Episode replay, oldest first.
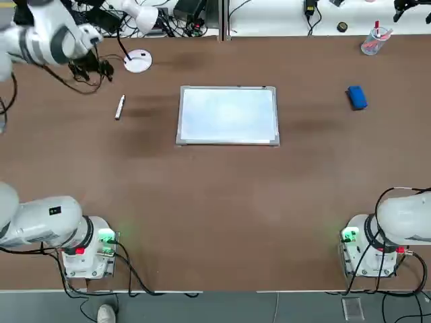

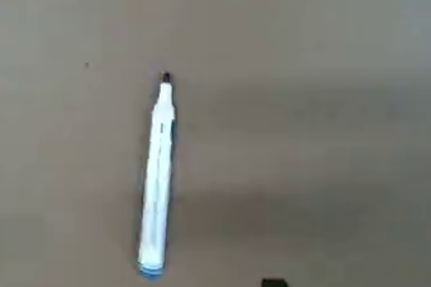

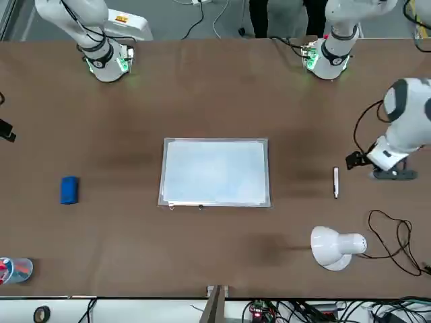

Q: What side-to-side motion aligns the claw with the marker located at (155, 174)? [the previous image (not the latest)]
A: right by 1.1 cm
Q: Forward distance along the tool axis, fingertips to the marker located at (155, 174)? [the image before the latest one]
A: about 17.2 cm
